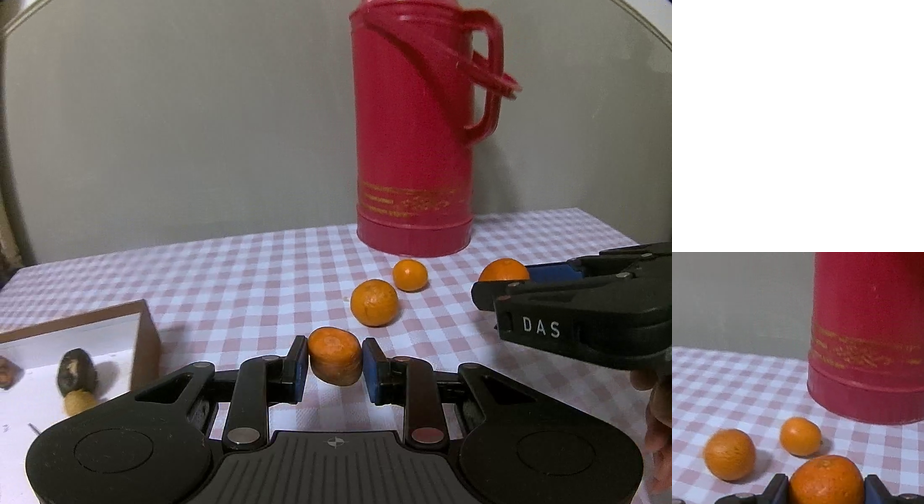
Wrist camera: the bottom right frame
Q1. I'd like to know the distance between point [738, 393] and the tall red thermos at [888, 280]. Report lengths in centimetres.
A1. 19 centimetres

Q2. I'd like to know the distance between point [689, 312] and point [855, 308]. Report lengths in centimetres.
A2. 32 centimetres

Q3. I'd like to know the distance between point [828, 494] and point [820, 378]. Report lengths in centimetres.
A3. 20 centimetres

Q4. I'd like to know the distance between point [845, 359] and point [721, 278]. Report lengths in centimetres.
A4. 26 centimetres

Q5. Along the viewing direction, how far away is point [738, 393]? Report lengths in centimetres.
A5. 35 centimetres

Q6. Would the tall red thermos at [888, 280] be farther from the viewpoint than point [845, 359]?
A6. Nope

